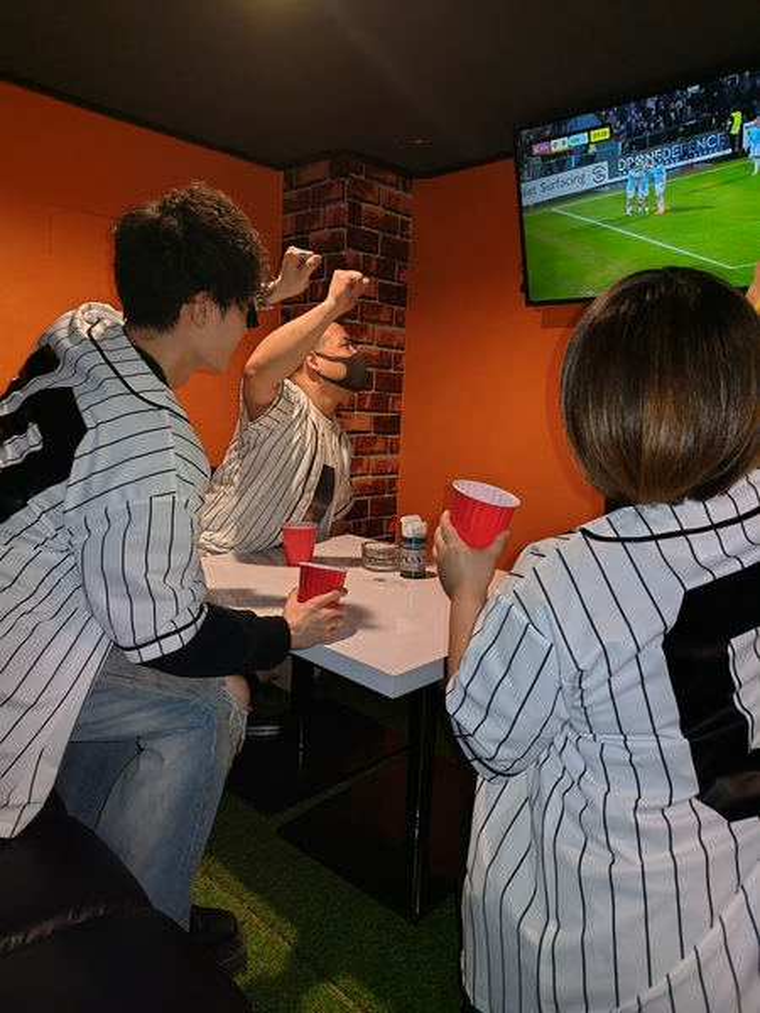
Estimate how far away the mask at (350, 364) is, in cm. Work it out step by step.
Edge pixels: (316, 373), (368, 373)
Physical size ≈ 14.0 cm
Apparent size = 368 - 316 = 52 px
Focal length ≈ 670 px
Distance = focal length * physical size / apparent size = 670 * 14.0 / 52 = 180.4 cm
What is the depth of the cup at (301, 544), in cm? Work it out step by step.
Edge pixels: (298, 521), (298, 566)
Physical size ≈ 13.0 cm
Apparent size = 566 - 521 = 45 px
Distance = focal length * physical size / apparent size = 670 * 13.0 / 45 = 193.6 cm
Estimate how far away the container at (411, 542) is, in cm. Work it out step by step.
Edge pixels: (413, 515), (413, 578)
Physical size ≈ 18.1 cm
Apparent size = 578 - 515 = 63 px
Distance = focal length * physical size / apparent size = 670 * 18.1 / 63 = 192.5 cm
